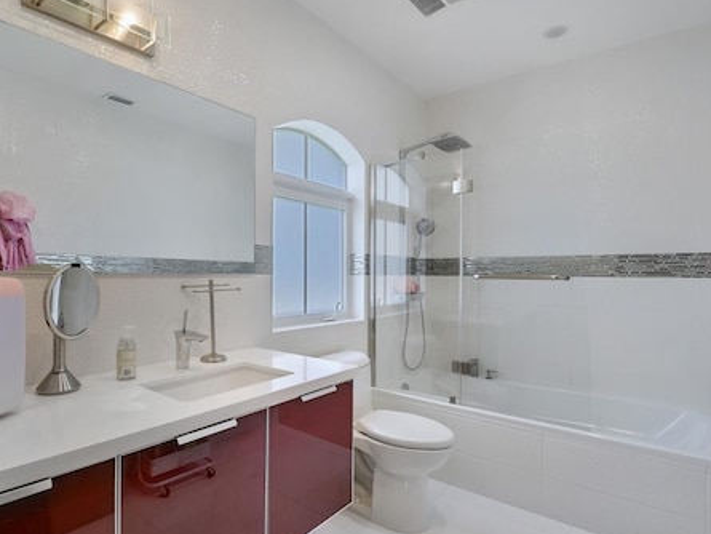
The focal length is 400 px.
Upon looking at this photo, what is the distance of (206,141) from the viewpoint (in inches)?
69.0

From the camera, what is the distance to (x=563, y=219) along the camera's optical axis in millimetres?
2986

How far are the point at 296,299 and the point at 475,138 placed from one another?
1993 millimetres

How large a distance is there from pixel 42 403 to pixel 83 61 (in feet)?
3.78

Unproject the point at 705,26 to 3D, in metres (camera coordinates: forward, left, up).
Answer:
(2.61, -1.99, 1.39)

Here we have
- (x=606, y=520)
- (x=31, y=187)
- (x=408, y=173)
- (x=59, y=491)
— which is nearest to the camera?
(x=59, y=491)

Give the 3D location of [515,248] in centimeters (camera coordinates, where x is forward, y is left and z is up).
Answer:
(314, -115, 13)

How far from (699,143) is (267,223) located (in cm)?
255

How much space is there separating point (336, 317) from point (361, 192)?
2.86 ft

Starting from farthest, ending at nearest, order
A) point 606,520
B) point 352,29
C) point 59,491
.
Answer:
point 352,29, point 606,520, point 59,491

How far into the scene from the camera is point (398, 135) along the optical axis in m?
3.18

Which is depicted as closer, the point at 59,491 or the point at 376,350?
the point at 59,491

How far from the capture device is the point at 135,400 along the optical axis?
1081 mm

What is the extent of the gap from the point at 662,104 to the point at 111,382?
3.34 metres

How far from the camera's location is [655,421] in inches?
99.9

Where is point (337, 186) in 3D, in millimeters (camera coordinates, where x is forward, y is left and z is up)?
(2775, 141, 555)

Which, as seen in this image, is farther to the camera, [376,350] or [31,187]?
[376,350]

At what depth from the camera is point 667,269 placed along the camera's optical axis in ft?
8.79

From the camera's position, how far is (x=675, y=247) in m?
2.66

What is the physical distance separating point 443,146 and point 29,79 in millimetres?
2427

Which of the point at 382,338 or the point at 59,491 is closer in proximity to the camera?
the point at 59,491

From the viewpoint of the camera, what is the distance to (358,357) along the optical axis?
2398 mm

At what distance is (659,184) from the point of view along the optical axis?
2.71 meters
